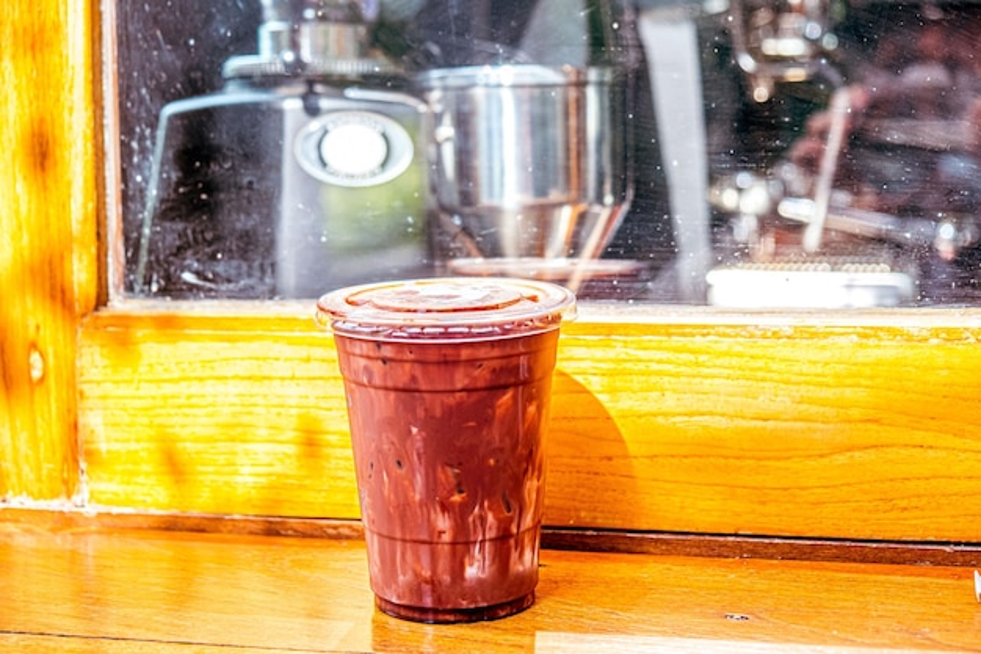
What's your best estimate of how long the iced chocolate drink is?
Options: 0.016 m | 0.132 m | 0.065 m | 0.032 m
0.132 m
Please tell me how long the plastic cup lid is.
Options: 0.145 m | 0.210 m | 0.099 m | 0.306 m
0.099 m
